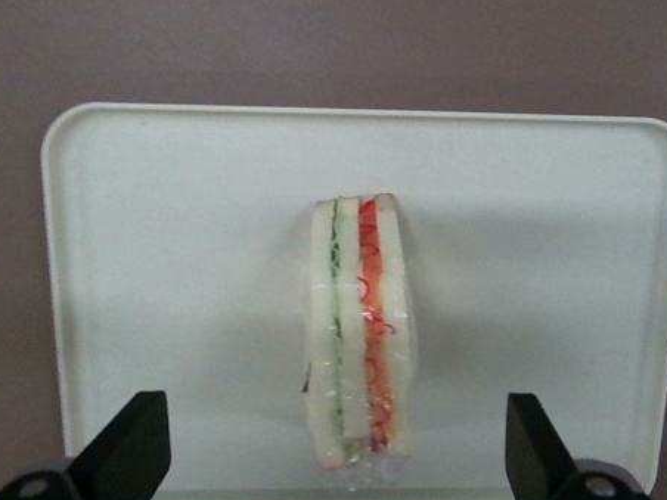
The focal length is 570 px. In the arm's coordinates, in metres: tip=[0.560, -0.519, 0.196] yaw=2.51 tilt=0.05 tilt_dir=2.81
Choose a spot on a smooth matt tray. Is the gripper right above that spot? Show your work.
Smooth matt tray: pixel (173, 239)
Going straight down, the gripper lands at: (348, 274)
Gap right in the picture ≈ -0.104 m
Gap up in the picture ≈ 0.014 m
Picture right, in the arm's axes = (cos(yaw), sin(yaw)) = (cos(2.51), sin(2.51)) = (-0.807, 0.590)
Picture up, in the arm's axes = (-sin(yaw), cos(yaw)) = (-0.590, -0.807)
Move = gap right × picture right + gap up × picture up = -0.104 × (-0.807, 0.590) + 0.014 × (-0.590, -0.807) = (0.076, -0.073) m
Target = tip + move = (0.560, -0.519) + (0.076, -0.073) = (0.636, -0.592) m
Length of the move = √(0.076² + (-0.073)²) = 0.105 m
Lined up (within 0.02 m)? 0.105 ≥ 0.02, so no
